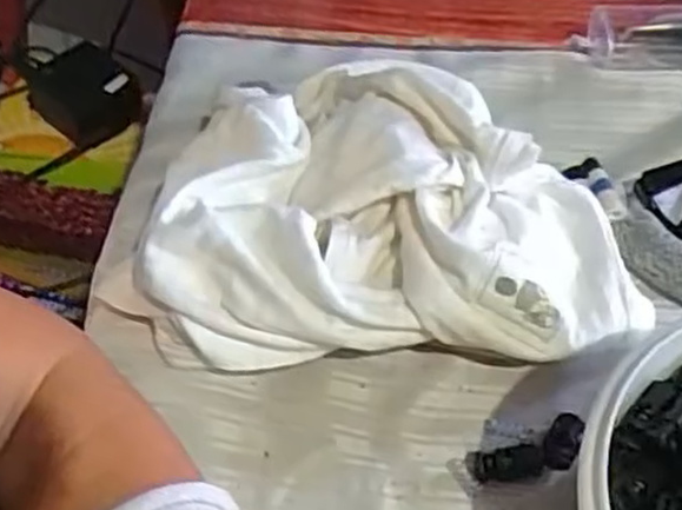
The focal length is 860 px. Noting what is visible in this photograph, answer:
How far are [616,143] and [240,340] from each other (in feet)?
0.81

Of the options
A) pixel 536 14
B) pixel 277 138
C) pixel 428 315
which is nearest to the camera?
pixel 428 315

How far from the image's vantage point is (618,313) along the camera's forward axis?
1.226 feet

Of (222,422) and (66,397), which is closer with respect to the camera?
(66,397)

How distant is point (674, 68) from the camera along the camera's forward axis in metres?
0.49

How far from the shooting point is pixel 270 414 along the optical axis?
367mm

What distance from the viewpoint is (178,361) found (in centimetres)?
36.9

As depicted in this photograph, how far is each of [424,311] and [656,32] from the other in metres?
0.26

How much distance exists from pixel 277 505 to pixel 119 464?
0.261 ft

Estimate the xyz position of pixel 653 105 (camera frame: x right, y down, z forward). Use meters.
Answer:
(0.173, -0.083, 0.480)

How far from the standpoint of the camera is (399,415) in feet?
1.21

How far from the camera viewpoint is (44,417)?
0.959 feet

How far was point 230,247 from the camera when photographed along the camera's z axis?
0.35 m

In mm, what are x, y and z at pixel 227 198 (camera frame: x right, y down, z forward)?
(-49, -24, 374)

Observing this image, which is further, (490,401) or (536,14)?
(536,14)

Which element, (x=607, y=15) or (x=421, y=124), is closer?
(x=421, y=124)

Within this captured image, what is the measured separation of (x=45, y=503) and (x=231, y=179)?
160 millimetres

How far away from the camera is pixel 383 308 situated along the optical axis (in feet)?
1.17

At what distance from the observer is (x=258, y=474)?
35.0cm

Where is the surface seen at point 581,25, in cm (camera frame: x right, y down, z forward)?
(14.9, -14.2, 53.6)

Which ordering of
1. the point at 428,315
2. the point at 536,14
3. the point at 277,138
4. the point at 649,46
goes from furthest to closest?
the point at 536,14
the point at 649,46
the point at 277,138
the point at 428,315

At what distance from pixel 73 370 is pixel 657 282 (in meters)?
0.26
